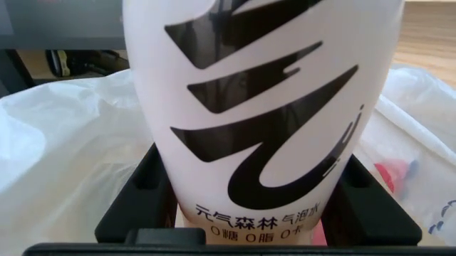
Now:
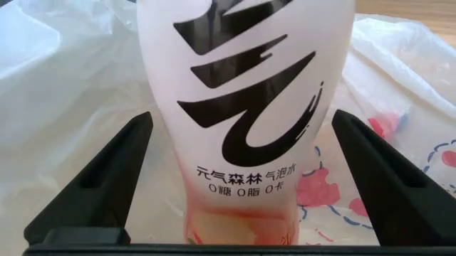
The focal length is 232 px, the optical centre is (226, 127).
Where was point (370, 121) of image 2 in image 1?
[377, 166]
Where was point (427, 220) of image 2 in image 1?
on the gripper
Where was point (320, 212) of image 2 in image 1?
out of view
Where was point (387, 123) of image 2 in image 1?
[394, 169]
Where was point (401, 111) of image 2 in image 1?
[410, 157]
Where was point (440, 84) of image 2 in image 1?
[450, 134]
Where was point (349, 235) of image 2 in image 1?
out of view
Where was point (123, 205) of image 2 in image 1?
on the gripper
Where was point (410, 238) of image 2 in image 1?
on the gripper
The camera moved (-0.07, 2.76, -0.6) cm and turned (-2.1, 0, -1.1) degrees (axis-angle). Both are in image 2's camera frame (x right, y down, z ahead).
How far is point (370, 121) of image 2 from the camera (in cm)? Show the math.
Same point in image 1: (377, 166)
Lens distortion: small
With the camera's turn undone = (377, 166) rotated by (2.1, 0, 1.1) degrees = (375, 160)
Parallax in y = 160 − 121 = 39 px
Pixels from centre = 160 − 127 = 33 px
Depth = (focal length × move down − pixels from centre × move ahead) ÷ parallax = (232 × 2.76 − 33 × (-0.6)) ÷ 39 = (640.32 − (-19.8)) ÷ 39 = 660.12 ÷ 39 = 16.9 cm
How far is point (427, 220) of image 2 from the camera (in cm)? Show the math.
Same point in image 1: it moves with the camera, so can't triangulate
Depth by eye ≈ 6.3 cm
